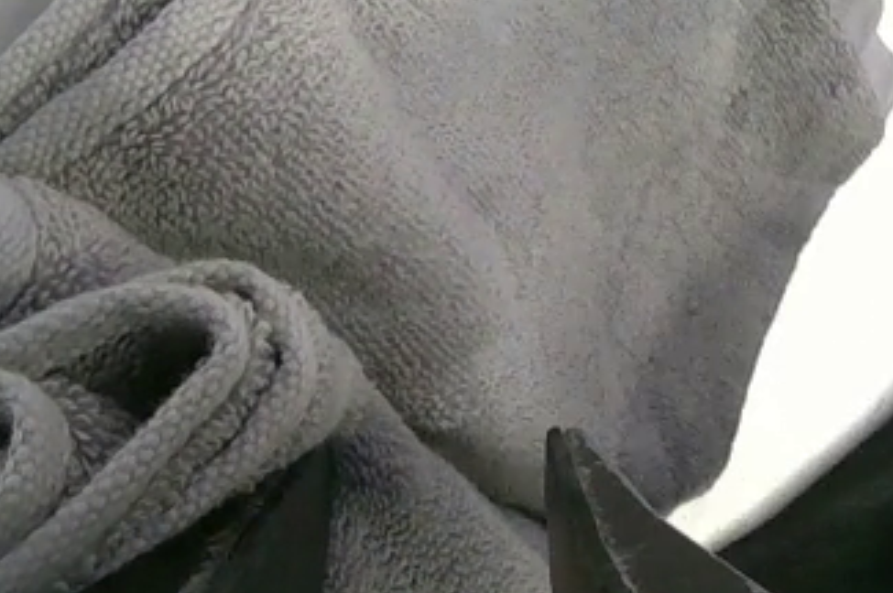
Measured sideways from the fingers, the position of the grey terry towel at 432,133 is 0.1 centimeters to the left.
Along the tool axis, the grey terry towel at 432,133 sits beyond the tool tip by 4.3 centimeters.
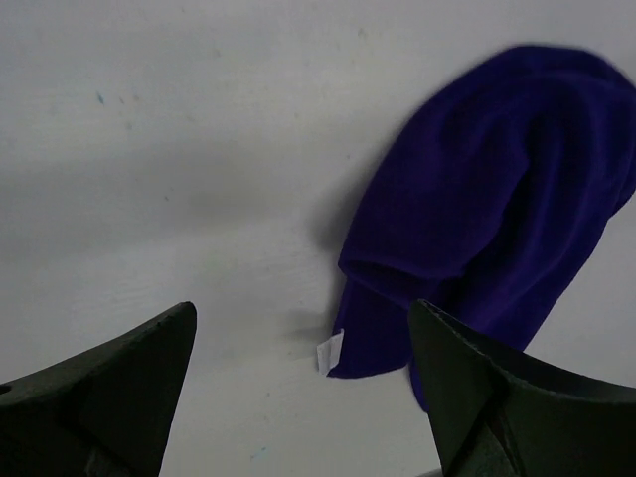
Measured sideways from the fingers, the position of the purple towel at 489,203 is 11.5 centimeters to the right.
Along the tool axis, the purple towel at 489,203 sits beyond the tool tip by 10.3 centimeters.
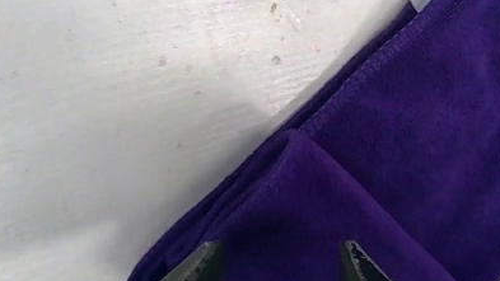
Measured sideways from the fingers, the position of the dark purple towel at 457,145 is 7.4 centimeters to the right.
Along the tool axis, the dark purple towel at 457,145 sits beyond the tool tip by 7.2 centimeters.
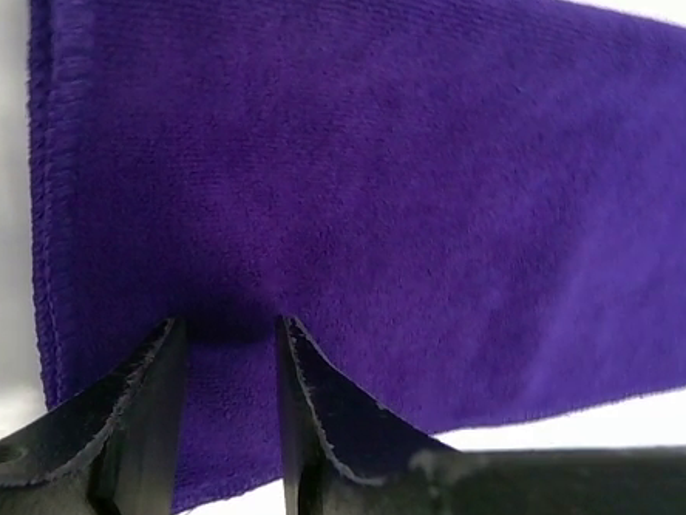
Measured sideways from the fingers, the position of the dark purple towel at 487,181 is 6.9 centimeters to the right.
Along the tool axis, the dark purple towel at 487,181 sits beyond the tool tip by 3.7 centimeters.
